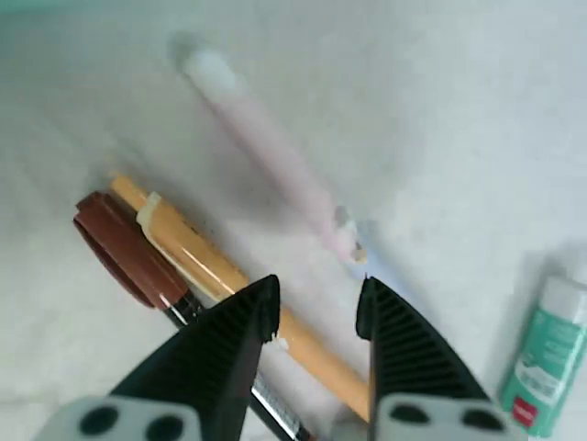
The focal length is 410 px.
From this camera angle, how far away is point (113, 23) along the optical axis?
12.2 cm

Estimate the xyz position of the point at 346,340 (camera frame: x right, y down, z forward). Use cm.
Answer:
(1.8, 4.9, 16.9)

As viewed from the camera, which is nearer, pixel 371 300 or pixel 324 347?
pixel 371 300

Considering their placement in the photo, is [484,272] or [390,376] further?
[484,272]

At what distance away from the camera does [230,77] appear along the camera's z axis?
13.3cm

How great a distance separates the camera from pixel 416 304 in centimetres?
17.1

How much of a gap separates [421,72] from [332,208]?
0.06m

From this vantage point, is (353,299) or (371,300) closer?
(371,300)

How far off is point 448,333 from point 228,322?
11.0cm

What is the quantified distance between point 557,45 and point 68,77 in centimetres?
16.8

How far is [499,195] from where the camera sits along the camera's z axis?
16.4cm

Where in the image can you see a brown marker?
[120, 253]

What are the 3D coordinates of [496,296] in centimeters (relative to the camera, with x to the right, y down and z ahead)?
(8.3, 3.2, 17.7)

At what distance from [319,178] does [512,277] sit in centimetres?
9.6

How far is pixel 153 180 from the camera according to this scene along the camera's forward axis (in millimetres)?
138

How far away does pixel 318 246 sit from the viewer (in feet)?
0.52

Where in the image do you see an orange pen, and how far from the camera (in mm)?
[203,262], 140 mm

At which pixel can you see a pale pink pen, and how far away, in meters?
(276, 165), 0.144 meters

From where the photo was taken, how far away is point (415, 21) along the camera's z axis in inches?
5.52

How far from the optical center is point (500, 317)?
0.18 metres
